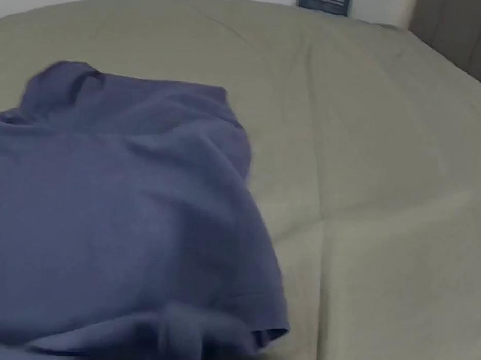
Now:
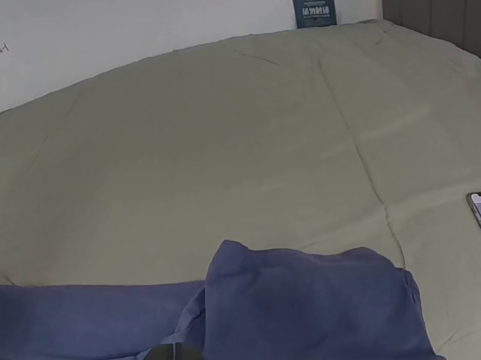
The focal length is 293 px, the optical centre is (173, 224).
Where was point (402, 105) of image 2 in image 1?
[431, 176]
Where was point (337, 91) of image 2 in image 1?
[327, 110]
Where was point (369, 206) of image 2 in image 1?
out of view
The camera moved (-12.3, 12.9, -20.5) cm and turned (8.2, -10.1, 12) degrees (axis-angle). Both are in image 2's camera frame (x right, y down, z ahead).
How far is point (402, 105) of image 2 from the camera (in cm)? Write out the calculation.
Match in image 1: (431, 176)
Lens distortion: too large to triangulate
Estimated depth ≈ 37.7 cm
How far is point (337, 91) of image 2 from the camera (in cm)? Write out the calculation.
Match in image 1: (327, 110)
Lens distortion: too large to triangulate
Estimated depth ≈ 45.6 cm
